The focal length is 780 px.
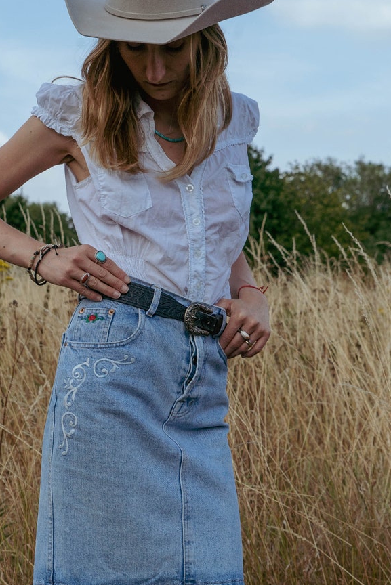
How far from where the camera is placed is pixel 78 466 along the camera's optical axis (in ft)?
5.42

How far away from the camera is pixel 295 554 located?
2.55 meters

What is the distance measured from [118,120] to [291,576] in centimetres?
158

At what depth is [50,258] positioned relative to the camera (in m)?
1.82

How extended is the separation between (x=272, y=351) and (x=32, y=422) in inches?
52.6

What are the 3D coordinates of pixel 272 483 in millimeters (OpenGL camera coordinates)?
(269, -672, -2718)

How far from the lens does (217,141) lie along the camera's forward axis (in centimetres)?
196

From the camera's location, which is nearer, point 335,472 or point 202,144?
point 202,144

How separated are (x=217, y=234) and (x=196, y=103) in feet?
1.04

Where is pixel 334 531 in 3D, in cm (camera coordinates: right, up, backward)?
(49, -84, -271)

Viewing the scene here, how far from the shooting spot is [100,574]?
165cm

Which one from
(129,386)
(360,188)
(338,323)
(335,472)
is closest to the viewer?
(129,386)

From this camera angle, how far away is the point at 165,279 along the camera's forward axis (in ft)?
5.94

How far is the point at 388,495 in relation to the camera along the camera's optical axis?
287 cm

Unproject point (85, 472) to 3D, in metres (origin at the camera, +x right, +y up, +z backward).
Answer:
(-0.24, -0.38, -1.65)

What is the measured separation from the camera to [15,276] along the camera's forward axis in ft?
25.6

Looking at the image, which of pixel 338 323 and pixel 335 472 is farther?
pixel 338 323

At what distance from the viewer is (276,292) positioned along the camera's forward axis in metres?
5.40

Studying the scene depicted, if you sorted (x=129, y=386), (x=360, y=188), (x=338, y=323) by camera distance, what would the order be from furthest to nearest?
(x=360, y=188) → (x=338, y=323) → (x=129, y=386)

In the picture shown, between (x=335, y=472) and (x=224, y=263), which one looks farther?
(x=335, y=472)

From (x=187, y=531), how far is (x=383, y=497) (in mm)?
1446

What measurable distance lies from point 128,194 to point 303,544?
1499 millimetres

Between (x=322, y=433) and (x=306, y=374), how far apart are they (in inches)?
25.7
